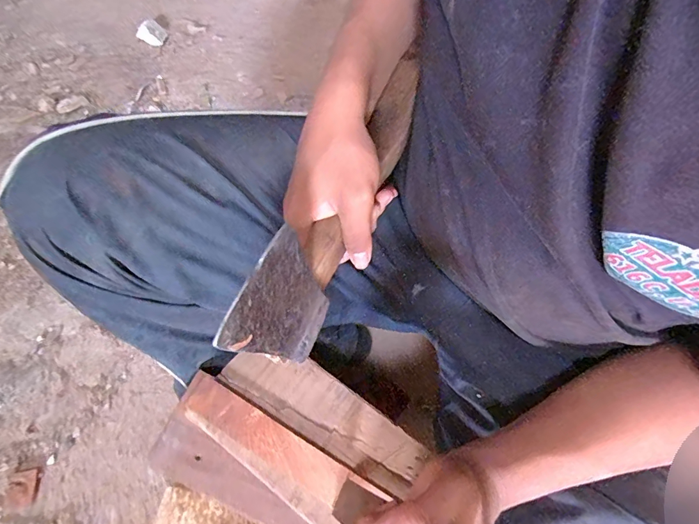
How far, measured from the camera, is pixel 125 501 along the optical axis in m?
0.556

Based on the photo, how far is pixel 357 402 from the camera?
0.412m

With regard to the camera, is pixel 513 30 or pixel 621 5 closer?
pixel 621 5

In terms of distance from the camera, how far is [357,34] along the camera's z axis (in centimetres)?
30.4

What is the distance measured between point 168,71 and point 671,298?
1064mm

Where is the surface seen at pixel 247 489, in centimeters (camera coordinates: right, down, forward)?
(-10.7, 24.0, 41.6)

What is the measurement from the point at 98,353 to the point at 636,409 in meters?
0.708

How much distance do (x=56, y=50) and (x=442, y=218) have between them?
1.108m

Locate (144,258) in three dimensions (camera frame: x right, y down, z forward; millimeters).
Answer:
(-143, -3, 277)

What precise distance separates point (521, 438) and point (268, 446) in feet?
0.749

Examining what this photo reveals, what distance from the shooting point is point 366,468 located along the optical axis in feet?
1.270

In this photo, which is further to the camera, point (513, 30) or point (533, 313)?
point (533, 313)

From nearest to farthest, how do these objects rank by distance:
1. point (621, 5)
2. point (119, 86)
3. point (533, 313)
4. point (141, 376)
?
point (621, 5)
point (533, 313)
point (141, 376)
point (119, 86)

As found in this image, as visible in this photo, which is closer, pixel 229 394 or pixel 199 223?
pixel 199 223

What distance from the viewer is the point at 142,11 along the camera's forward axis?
1.002 metres

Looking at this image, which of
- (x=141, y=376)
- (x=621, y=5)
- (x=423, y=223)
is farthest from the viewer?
(x=141, y=376)

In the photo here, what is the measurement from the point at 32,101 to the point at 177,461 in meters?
0.899

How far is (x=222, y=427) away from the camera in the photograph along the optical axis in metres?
0.386

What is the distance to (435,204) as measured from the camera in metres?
0.314

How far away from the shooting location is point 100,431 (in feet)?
1.945

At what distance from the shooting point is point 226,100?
0.907 metres

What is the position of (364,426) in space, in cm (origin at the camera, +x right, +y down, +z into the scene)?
(1.5, 16.7, 40.0)
